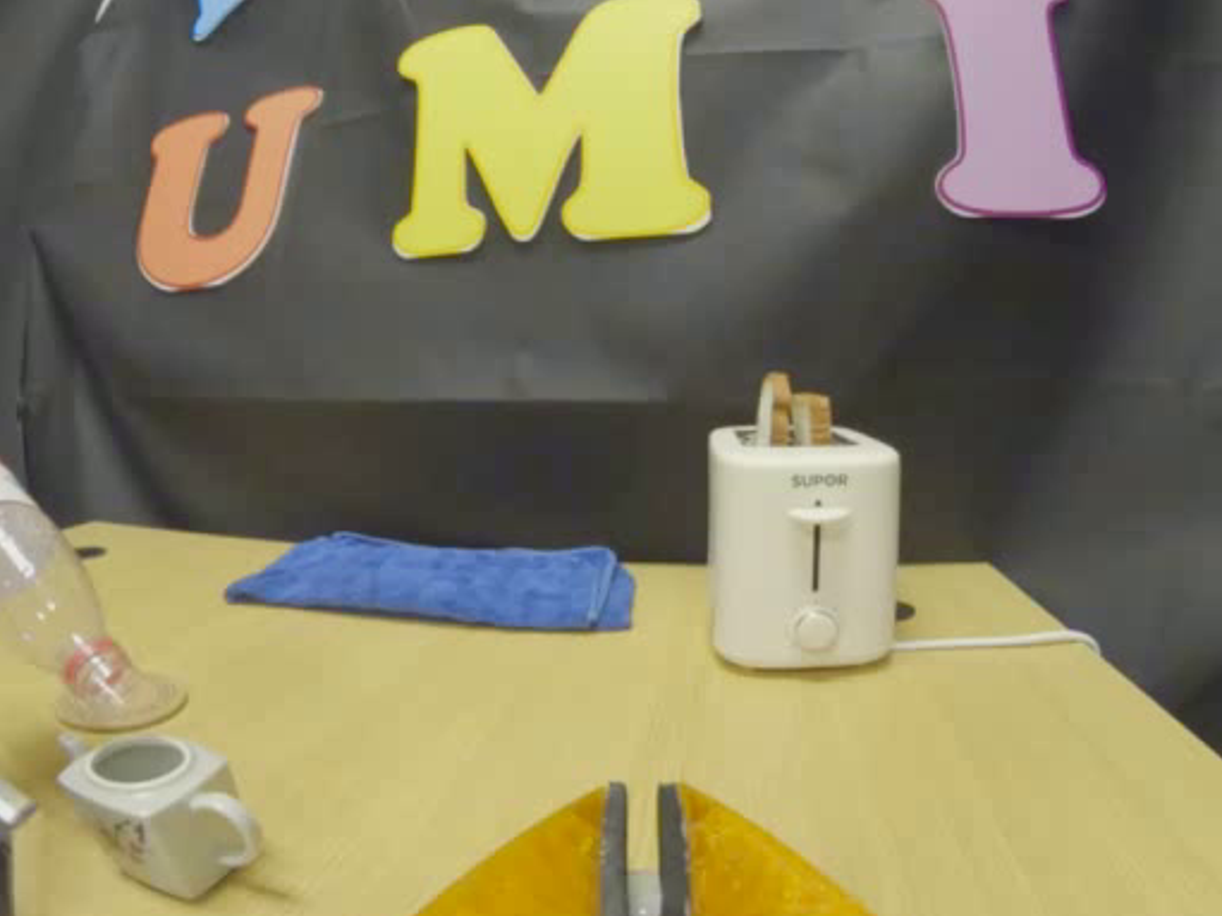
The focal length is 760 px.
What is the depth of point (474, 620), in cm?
58.9
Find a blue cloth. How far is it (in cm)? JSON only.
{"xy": [493, 587], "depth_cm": 64.0}
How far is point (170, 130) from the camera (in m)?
0.86
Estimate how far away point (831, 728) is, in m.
0.41
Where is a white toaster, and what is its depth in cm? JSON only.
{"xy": [802, 498], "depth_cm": 46.8}
